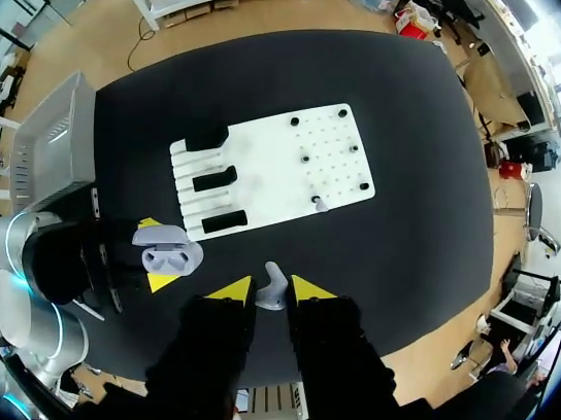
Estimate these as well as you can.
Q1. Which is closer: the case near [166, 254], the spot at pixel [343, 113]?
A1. case near [166, 254]

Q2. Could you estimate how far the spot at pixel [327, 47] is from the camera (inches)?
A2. 12

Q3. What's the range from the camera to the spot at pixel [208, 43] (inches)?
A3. 41

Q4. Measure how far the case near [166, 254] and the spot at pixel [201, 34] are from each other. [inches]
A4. 61

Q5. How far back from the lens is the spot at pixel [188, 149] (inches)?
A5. 11

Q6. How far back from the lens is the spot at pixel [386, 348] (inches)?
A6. 13

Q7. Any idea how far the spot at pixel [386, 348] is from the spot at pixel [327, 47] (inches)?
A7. 24

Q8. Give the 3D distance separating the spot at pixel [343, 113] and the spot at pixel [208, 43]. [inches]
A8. 51

